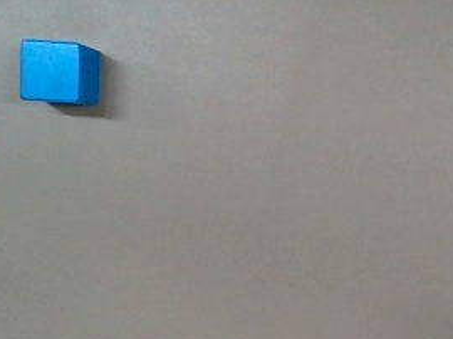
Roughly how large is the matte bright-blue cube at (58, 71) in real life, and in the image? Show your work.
Real size ~ 6.3 cm
Edge pixels: (21, 70), (100, 74)
Apparent size = sqrt((100 - 21)**2 + (74 - 70)**2) = 79 px
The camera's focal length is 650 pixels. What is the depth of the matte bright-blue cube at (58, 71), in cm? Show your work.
Distance from the camera = focal length * real size / apparent size = 650 * 6.3 / 79 = 51.8 cm
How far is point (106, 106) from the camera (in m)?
0.58
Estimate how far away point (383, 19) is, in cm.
56.4
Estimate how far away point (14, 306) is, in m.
0.60
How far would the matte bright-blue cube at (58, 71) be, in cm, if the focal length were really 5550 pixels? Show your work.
Distance from the camera = focal length * real size / apparent size = 5550 * 6.3 / 79 = 442.6 cm
